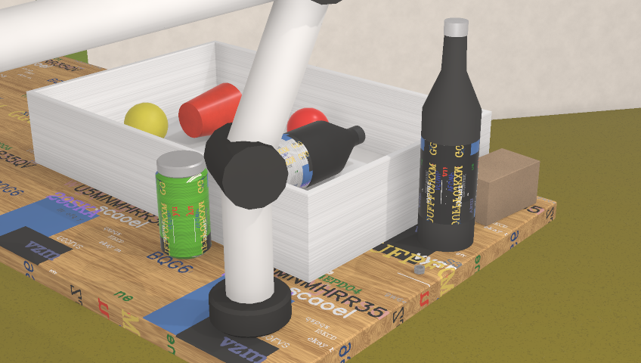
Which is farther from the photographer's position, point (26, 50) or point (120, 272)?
point (120, 272)

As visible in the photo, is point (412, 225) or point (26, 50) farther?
point (412, 225)

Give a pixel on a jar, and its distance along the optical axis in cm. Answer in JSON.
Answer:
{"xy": [183, 204], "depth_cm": 124.9}

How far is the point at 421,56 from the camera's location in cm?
402.5

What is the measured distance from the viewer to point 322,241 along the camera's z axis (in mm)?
1225

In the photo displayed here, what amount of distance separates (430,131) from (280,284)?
0.279 meters

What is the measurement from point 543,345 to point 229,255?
1691 millimetres

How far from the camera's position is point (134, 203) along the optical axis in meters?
1.437

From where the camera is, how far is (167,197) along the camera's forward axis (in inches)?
49.17

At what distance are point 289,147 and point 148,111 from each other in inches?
12.24

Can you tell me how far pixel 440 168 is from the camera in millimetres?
1258

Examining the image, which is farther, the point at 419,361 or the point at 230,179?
the point at 419,361

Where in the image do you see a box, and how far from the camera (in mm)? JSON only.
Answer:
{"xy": [505, 185], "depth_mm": 1373}

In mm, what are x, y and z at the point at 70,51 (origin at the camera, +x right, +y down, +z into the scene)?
(-236, -123, 934)

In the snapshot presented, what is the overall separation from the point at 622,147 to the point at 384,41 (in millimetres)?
1033

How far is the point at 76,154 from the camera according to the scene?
150.3cm

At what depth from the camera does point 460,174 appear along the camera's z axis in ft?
4.131

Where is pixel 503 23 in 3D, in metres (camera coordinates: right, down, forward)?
(0.748, -0.649, 4.045)

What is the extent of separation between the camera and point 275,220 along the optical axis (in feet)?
4.049
